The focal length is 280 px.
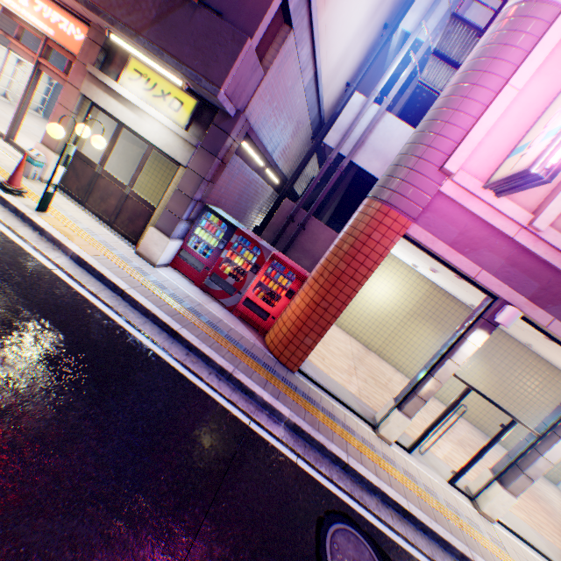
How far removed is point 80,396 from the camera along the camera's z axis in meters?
3.53

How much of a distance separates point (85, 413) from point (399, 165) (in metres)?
7.16

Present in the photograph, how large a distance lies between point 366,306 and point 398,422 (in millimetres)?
7571

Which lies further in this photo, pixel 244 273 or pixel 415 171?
pixel 244 273

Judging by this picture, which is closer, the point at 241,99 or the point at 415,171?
the point at 415,171

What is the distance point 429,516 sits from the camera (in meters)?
5.37

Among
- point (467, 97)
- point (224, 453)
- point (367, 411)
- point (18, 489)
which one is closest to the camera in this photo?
point (18, 489)

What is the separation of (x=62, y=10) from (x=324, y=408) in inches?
465

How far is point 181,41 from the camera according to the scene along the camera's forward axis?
5688 millimetres

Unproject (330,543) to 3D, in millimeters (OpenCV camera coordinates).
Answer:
(697, 3641, 3877)

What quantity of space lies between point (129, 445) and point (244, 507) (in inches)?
65.2

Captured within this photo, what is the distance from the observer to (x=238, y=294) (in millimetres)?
7684

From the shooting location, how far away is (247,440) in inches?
179

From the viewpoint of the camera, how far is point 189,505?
3223 millimetres

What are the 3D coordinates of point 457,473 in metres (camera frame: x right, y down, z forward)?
(4.35, 4.76, 6.90)

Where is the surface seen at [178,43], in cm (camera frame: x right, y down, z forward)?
(-208, -482, 570)

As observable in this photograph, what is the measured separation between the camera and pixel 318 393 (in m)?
6.91

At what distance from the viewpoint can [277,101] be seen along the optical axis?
7.81 metres

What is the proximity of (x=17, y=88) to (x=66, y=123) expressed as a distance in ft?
32.2

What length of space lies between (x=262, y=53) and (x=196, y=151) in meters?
2.79

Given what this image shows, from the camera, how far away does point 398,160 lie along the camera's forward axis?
6.39 m

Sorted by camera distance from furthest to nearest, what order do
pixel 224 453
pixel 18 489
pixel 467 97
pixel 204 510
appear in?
pixel 467 97
pixel 224 453
pixel 204 510
pixel 18 489
